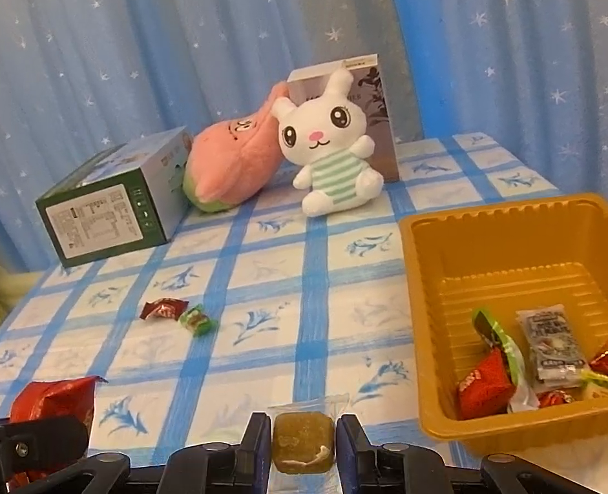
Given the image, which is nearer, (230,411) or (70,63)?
(230,411)

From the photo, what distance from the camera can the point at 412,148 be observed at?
2.813ft

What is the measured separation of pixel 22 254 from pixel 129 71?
0.814 m

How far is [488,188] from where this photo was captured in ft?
2.094

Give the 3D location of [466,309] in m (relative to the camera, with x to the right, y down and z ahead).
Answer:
(0.153, 0.056, 0.435)

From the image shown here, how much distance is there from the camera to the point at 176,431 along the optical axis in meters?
0.383

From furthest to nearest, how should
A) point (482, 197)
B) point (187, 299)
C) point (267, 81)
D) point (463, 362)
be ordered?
point (267, 81) > point (482, 197) > point (187, 299) > point (463, 362)

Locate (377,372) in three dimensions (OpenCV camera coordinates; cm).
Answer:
(6.2, 10.4, 39.5)

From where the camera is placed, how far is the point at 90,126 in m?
1.092

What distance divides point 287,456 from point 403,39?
85.7 centimetres

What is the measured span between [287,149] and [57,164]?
2.817 feet

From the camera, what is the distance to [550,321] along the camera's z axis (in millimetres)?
357

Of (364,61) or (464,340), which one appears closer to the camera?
(464,340)

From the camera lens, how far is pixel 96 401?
44.0cm

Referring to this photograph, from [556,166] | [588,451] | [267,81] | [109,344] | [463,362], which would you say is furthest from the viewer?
[267,81]

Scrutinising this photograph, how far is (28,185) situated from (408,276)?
1.296m

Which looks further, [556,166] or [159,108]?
[159,108]

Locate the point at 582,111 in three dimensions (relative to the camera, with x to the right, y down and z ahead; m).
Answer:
(0.515, -0.270, 0.777)

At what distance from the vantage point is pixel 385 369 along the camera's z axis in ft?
1.296

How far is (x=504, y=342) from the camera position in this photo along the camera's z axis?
335 mm

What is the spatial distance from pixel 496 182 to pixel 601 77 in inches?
13.60

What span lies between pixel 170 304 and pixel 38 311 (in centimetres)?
25.9

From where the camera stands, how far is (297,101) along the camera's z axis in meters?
0.702
